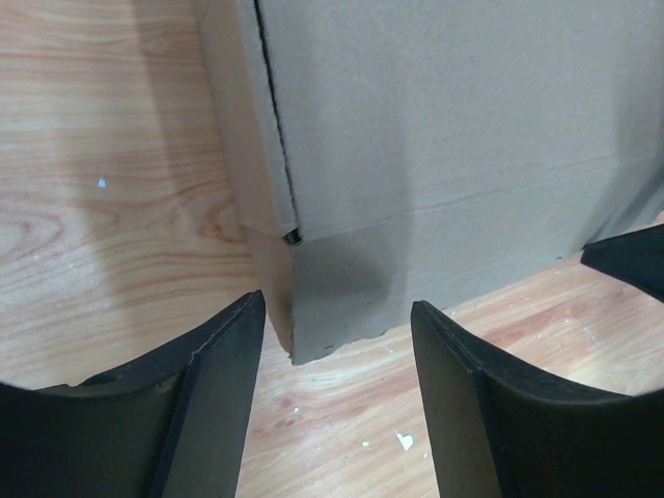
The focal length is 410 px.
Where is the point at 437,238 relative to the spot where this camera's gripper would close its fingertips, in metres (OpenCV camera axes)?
(0.037, -0.024, 0.001)

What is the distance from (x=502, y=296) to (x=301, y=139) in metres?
0.191

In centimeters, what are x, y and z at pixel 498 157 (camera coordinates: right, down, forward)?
(6.1, -3.6, 15.3)

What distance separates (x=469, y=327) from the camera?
24.7cm

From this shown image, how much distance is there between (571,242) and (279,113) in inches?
6.98

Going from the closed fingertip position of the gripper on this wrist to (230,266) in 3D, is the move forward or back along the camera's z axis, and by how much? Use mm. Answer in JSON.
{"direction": "forward", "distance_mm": 27}

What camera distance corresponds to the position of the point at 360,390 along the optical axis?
0.218 meters

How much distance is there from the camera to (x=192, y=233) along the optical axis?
0.548 ft

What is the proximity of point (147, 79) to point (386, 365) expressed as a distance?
0.176 m

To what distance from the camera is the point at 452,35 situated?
0.134 meters

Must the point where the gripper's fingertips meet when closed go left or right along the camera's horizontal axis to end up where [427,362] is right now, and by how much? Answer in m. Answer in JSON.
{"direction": "right", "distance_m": 0.027}

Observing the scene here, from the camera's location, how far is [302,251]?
0.122 metres

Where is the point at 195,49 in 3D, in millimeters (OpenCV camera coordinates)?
(-56, -79, 157)

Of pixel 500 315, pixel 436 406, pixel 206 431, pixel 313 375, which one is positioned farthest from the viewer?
pixel 500 315

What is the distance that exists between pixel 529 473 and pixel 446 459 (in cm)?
4.1

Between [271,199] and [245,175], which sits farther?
[245,175]

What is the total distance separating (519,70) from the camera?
151mm

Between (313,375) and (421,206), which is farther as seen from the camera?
(313,375)

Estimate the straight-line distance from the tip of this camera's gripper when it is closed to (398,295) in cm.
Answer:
2.6

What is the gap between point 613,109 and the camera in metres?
0.181

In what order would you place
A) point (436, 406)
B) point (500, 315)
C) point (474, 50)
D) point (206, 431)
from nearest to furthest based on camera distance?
point (206, 431) < point (436, 406) < point (474, 50) < point (500, 315)

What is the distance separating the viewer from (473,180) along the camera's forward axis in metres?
0.149

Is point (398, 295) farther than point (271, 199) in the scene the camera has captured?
Yes

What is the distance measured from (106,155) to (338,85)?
93mm

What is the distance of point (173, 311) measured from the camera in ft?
0.552

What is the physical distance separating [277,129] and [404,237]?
0.187ft

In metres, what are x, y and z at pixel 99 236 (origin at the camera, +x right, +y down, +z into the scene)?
(-0.091, -0.006, 0.152)
